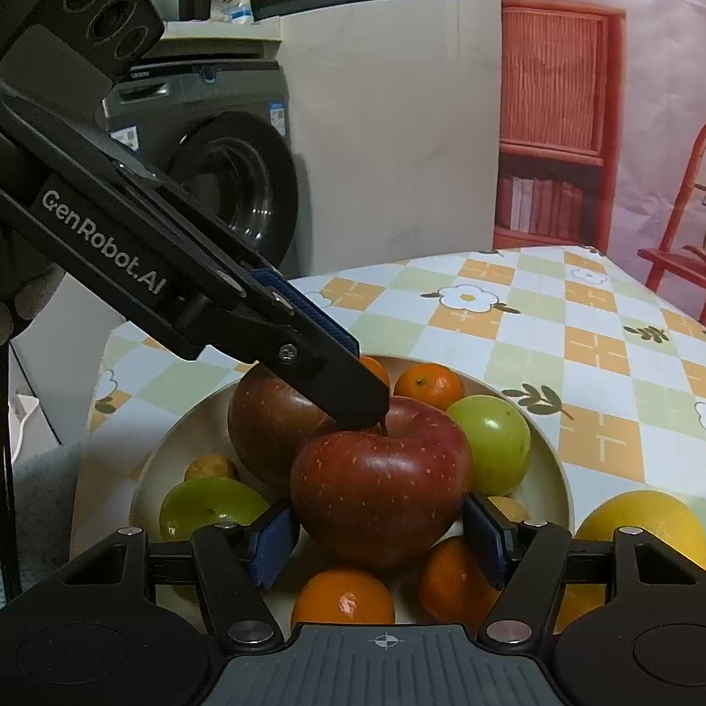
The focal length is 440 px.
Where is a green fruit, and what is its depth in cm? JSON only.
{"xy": [497, 431], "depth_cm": 17.7}
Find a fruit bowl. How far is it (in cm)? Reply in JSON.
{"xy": [200, 434], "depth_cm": 21.6}
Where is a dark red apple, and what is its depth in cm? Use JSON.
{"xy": [272, 420], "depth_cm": 17.1}
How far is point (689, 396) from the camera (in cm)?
26.9
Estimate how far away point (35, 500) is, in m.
0.21
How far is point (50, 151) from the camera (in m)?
0.06
